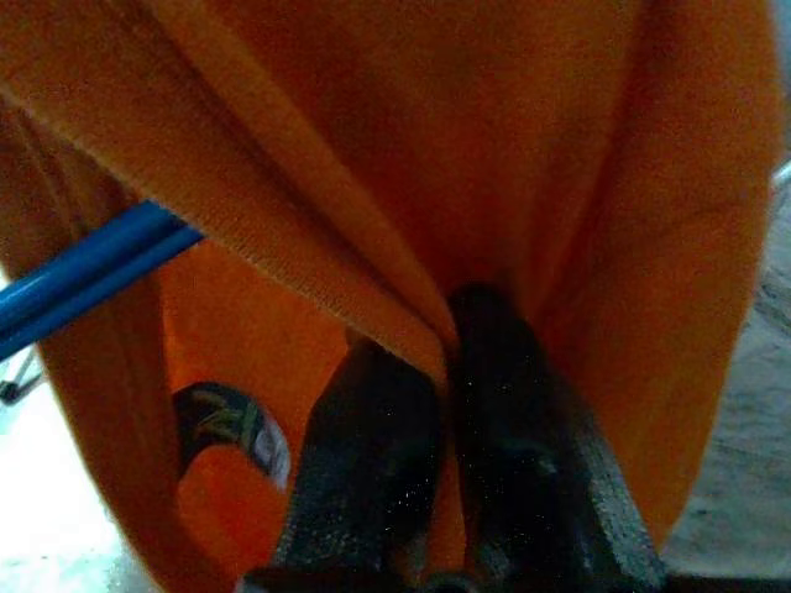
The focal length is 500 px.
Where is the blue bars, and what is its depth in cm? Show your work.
Position in the image: (87, 278)
Opposite edges: (69, 247), (103, 301)
Size in the image = sqrt((103 - 69)^2 + (301 - 247)^2) = 64 px
True size: about 1.1 cm
Distance from the camera = focal length * true size / size in the image = 500 * 1.1 / 64 = 8.6 cm
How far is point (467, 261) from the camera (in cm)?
8.6
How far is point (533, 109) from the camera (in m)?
0.071
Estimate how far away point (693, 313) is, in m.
0.086
